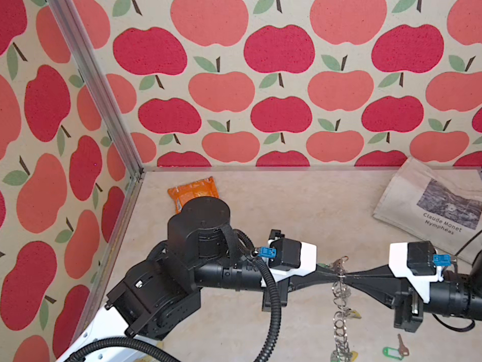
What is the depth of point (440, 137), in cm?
118.6
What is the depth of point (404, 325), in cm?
48.3
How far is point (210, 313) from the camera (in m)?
0.920
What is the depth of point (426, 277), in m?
0.517
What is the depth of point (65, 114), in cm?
91.5
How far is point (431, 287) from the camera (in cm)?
46.4
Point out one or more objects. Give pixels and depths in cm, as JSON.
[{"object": "green tag with silver key", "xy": [399, 353], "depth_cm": 84.9}]
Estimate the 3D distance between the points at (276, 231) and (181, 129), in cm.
81.4
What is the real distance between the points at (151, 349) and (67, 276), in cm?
65.6
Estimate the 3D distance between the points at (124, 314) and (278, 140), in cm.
87.0
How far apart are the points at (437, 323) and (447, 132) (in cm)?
80.2
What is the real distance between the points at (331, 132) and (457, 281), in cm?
78.4
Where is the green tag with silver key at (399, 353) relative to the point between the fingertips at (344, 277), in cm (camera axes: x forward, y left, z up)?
33.5, -17.0, -24.0
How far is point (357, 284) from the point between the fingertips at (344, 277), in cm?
1.9
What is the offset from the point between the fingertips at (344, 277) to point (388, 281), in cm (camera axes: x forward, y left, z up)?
-4.0, -5.1, 0.3
